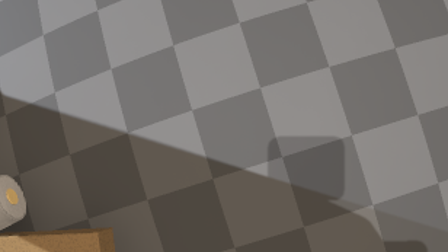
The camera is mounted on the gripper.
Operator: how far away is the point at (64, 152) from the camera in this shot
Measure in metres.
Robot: 0.288 m
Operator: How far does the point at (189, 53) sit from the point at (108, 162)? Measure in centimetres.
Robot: 8.8 cm
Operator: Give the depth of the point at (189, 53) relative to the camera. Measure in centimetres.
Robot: 28.1 cm
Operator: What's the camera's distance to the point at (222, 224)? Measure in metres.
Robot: 0.268 m
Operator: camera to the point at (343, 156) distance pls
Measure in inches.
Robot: 10.3 in
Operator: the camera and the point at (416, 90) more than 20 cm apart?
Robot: yes
